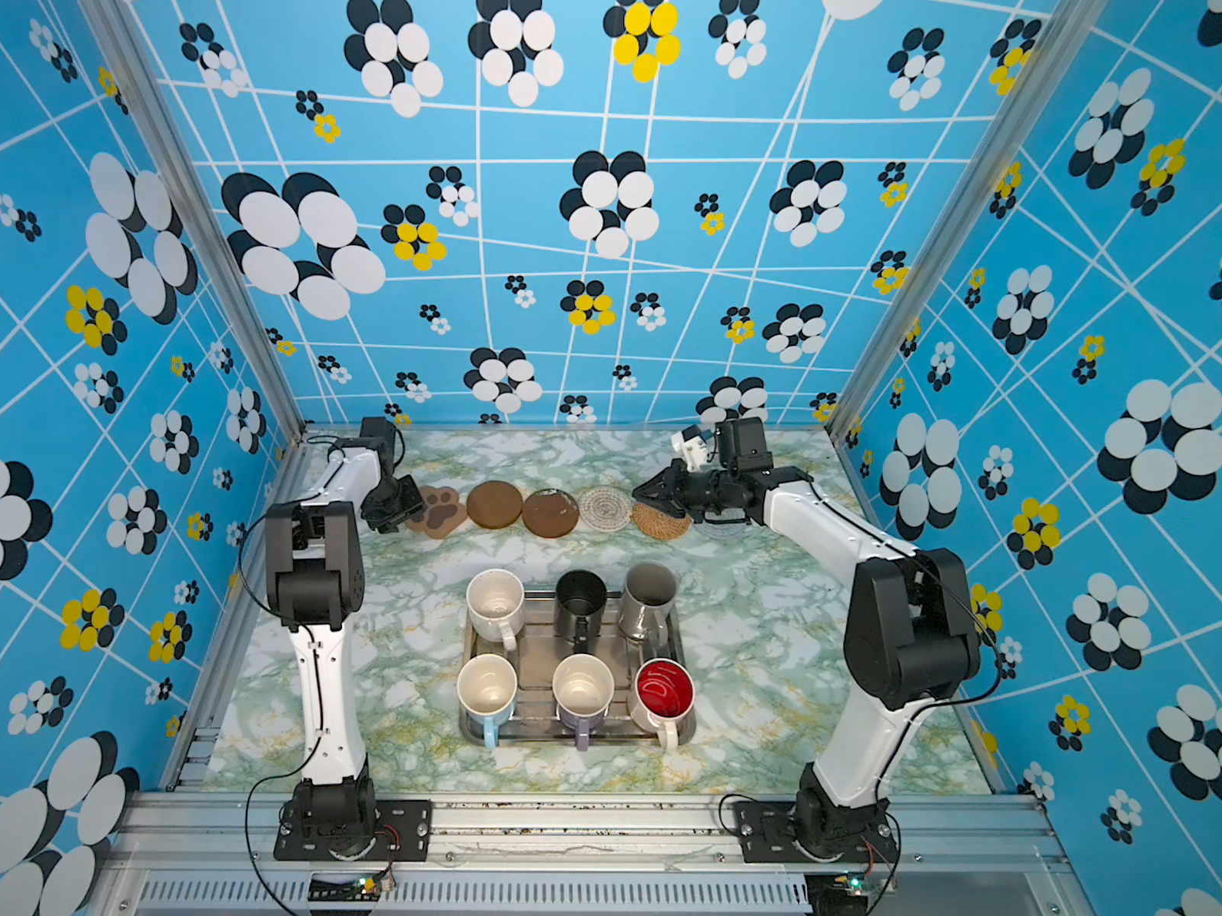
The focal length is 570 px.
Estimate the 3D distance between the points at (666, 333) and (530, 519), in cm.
44.4
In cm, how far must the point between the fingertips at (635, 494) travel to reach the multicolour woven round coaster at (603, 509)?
16.3
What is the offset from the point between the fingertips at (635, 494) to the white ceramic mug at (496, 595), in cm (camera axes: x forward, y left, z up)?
1.1, 22.9, -16.7
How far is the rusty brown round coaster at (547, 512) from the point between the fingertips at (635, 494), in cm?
21.4
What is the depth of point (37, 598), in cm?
63.4
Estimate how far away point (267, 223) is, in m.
0.92
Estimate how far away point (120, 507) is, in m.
0.76
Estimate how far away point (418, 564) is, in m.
1.02
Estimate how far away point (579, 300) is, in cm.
103.9
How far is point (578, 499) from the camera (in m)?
1.10
